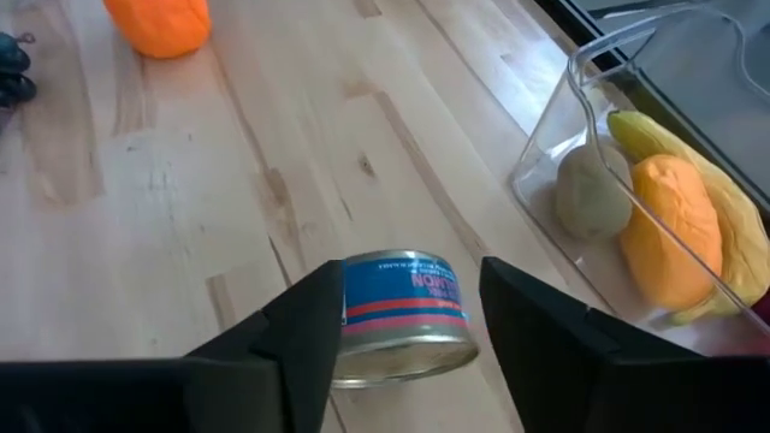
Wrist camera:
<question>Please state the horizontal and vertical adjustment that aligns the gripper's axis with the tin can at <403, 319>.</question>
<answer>2 millimeters to the left / 41 millimeters down.</answer>
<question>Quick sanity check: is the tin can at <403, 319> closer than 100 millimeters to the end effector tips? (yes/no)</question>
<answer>Yes.</answer>
